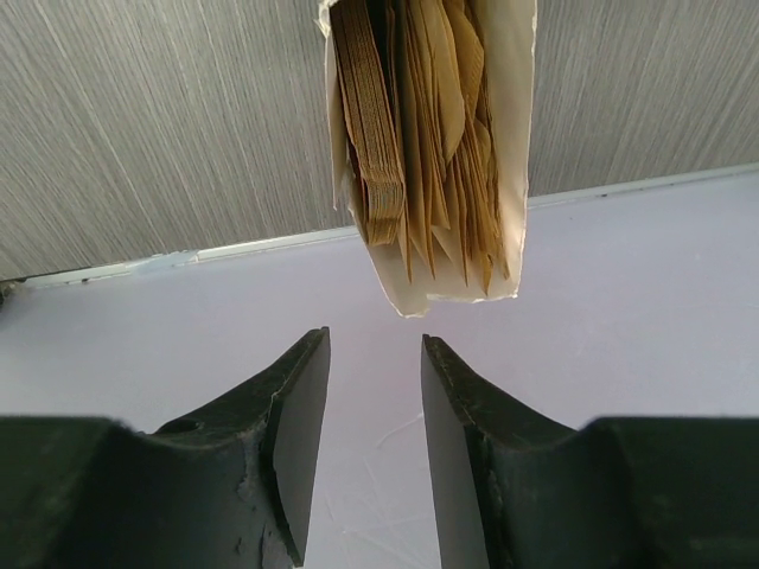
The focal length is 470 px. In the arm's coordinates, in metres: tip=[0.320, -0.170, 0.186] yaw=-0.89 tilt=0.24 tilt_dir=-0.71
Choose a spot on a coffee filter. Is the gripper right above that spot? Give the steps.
Coffee filter: at (409, 132)
Spot straight below the gripper: (307, 99)
Gap right in the picture ≈ 0.024 m
Gap up in the picture ≈ 0.044 m (measured in the arm's xy plane; from this camera angle, the point appears below the landing spot)
Picture right, in the arm's axes = (cos(yaw), sin(yaw)) = (cos(-0.89), sin(-0.89)) = (0.629, -0.777)
Picture up, in the arm's axes = (-sin(yaw), cos(yaw)) = (0.777, 0.629)
Move = gap right × picture right + gap up × picture up = 0.024 × (0.629, -0.777) + 0.044 × (0.777, 0.629) = (0.049, 0.009) m
Goal = tip + move = (0.320, -0.170) + (0.049, 0.009) = (0.369, -0.161) m
Length of the move = √(0.049² + 0.009²) = 0.050 m
Lined up (within 0.02 m)? 0.050 ≥ 0.02, so no
